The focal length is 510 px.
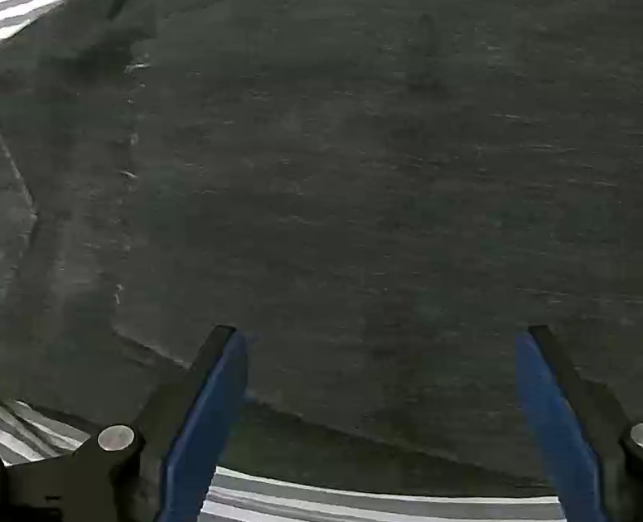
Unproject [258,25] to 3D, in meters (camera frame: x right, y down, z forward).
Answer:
(-0.030, -0.102, 0.207)

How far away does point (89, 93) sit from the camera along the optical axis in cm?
23.3

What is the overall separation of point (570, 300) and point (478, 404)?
0.045 meters

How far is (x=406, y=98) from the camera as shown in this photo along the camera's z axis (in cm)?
17.9

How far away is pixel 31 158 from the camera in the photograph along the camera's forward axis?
24.2 centimetres

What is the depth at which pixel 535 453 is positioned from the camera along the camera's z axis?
0.148 metres

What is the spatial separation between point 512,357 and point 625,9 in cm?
13.8

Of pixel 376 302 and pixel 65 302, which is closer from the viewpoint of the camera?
pixel 376 302

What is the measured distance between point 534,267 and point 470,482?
0.249 ft

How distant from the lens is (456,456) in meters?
0.158

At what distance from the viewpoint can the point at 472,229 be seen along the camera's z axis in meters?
0.165

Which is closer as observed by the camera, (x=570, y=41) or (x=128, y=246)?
(x=570, y=41)

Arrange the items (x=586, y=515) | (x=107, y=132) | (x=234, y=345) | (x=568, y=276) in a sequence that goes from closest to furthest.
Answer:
(x=586, y=515) → (x=234, y=345) → (x=568, y=276) → (x=107, y=132)

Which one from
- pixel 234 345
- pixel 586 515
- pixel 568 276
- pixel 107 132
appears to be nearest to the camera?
pixel 586 515

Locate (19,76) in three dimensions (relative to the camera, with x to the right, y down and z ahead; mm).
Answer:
(-188, -105, 258)

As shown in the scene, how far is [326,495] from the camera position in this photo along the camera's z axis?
17.2cm

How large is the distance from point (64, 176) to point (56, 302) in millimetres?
62

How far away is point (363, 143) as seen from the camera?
0.183 metres

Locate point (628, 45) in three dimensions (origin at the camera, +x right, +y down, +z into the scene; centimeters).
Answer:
(11.2, -7.8, 15.1)

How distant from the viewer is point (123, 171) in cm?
22.0

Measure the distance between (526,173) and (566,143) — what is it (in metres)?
0.018

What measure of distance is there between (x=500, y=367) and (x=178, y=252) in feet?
0.431

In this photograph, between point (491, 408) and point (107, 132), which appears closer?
point (491, 408)
